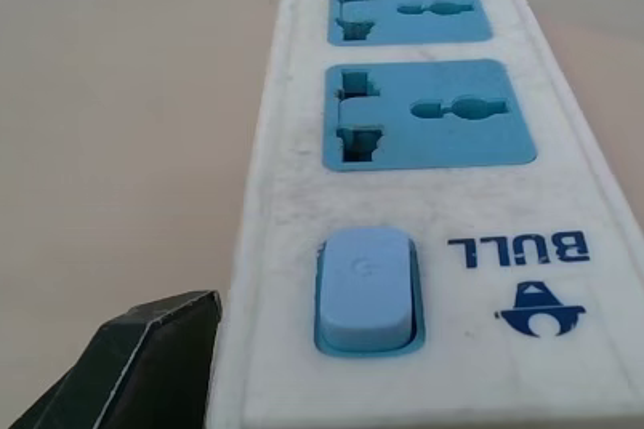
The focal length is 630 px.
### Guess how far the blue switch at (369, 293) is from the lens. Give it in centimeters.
About 7.1 centimeters

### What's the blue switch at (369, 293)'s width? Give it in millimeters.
About 11 millimeters

